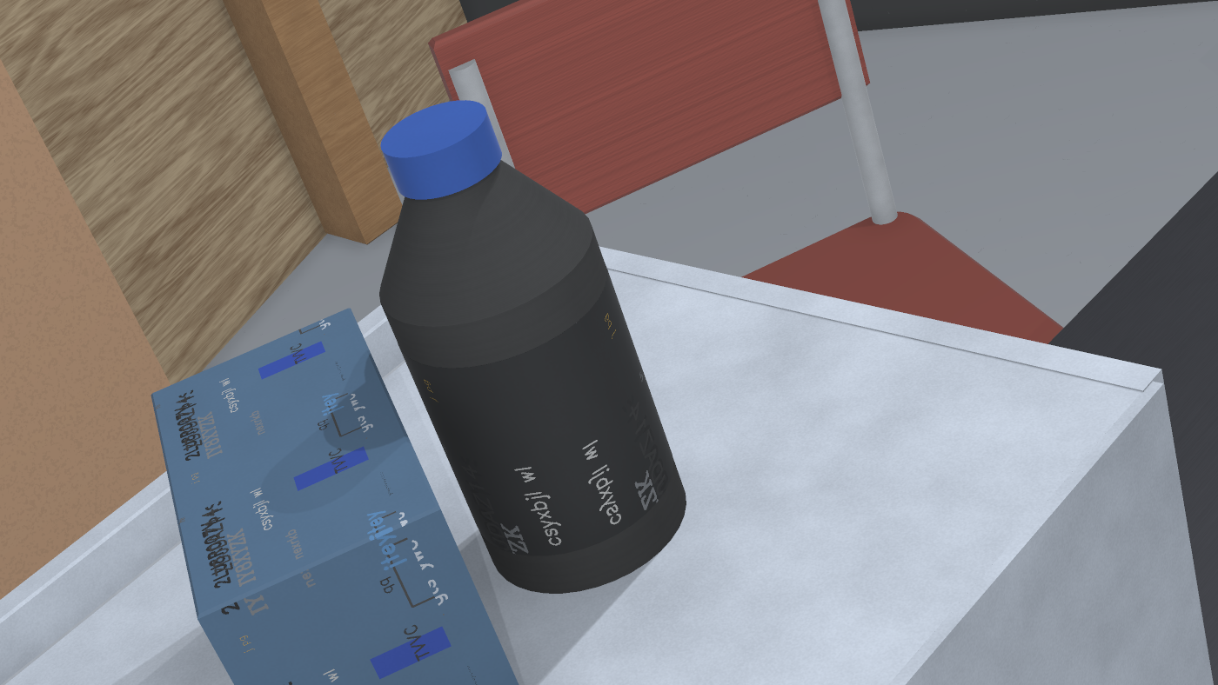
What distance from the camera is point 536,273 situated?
48.6 cm

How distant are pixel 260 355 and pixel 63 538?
1.19 meters

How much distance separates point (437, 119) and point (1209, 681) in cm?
31.5

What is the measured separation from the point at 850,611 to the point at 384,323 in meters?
0.30

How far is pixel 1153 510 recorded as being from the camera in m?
0.55

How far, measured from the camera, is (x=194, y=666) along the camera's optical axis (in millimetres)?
560

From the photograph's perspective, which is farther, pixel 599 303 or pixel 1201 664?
pixel 1201 664

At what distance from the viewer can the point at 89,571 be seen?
65.8cm

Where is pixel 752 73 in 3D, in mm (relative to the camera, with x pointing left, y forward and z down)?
(-147, 1862, -275)

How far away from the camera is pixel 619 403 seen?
0.51 m

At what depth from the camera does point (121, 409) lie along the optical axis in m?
1.66

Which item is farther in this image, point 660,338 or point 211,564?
point 660,338

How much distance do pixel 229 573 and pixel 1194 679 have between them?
319 mm

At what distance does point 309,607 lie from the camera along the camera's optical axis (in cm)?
45.1

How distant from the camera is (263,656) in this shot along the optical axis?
45.3 cm

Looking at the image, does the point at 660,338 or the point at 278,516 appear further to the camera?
the point at 660,338

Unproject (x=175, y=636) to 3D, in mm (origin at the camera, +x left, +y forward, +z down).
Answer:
(137, 575, 93)
